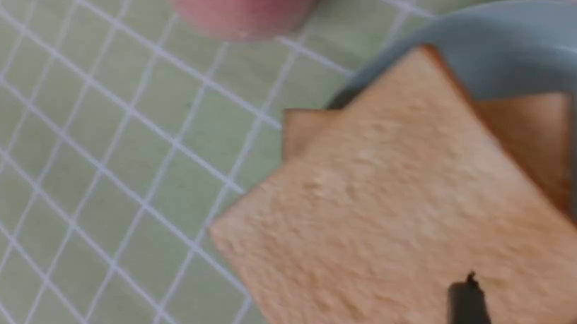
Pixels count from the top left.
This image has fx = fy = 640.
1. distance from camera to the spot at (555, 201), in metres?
approx. 0.210 meters
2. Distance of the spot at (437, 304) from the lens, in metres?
approx. 0.221 meters
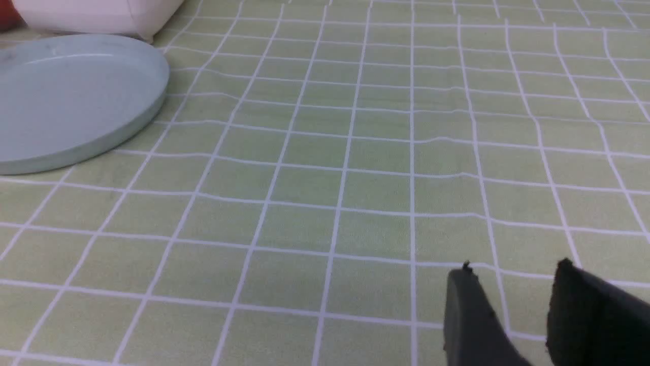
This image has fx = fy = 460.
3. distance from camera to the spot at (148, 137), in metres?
approx. 0.355 meters
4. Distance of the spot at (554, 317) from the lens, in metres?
approx. 0.108 meters
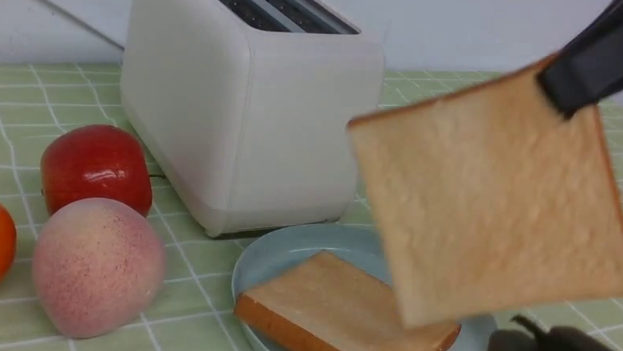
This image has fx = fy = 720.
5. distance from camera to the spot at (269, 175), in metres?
approx. 0.515 meters
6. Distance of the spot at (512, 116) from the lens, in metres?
approx. 0.371 meters
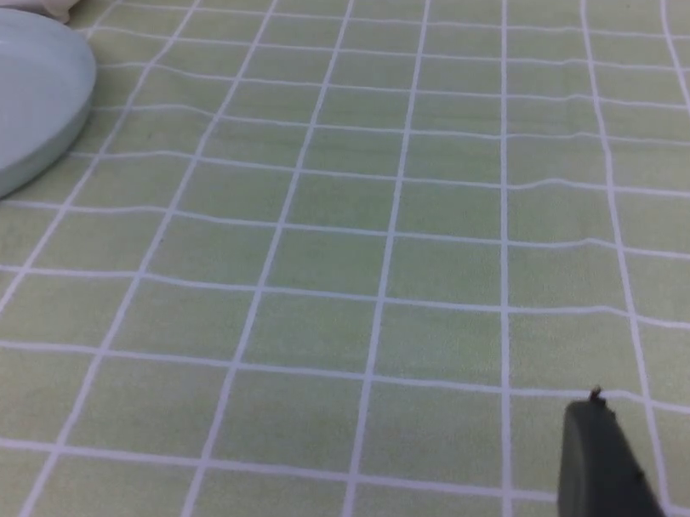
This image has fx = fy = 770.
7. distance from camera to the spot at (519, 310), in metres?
approx. 0.291 meters
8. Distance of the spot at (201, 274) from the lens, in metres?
approx. 0.311 meters
